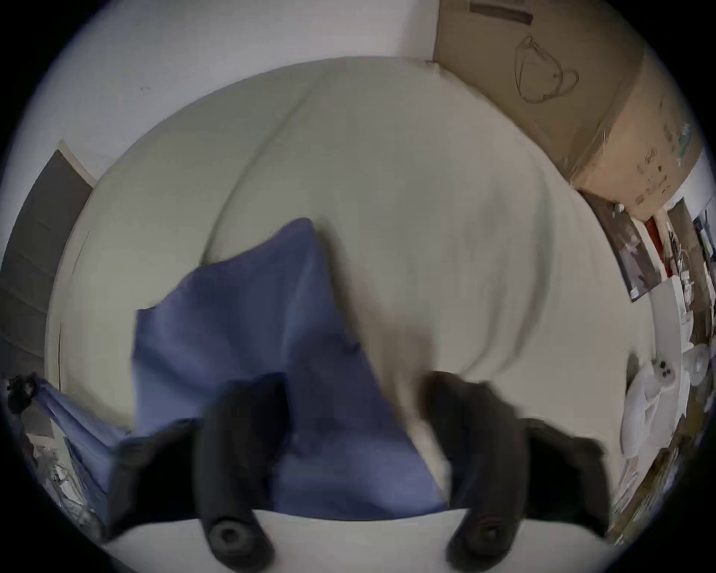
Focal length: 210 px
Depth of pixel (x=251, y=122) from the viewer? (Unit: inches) 7.3 inches.
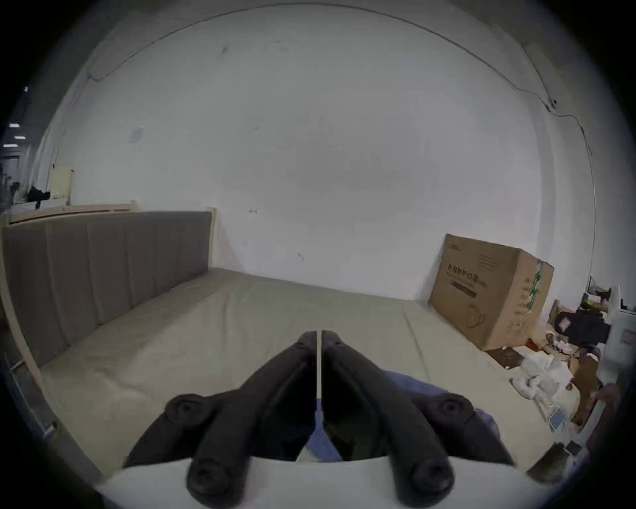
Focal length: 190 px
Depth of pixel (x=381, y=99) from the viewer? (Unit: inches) 36.2 inches.
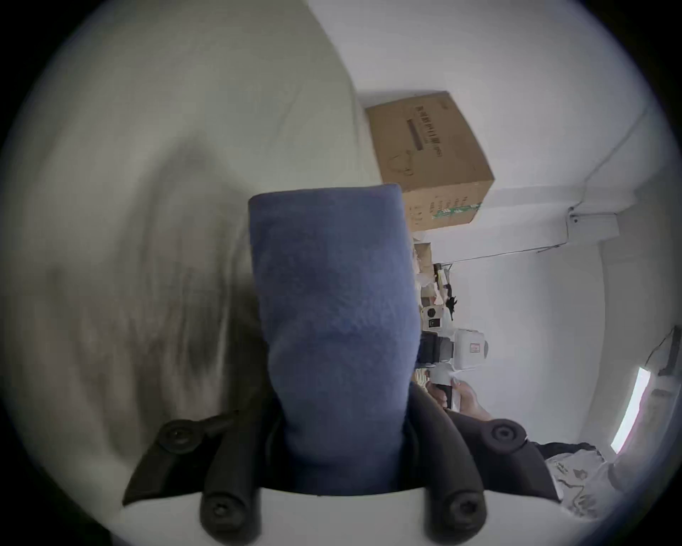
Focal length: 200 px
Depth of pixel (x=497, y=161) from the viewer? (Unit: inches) 47.7 inches.
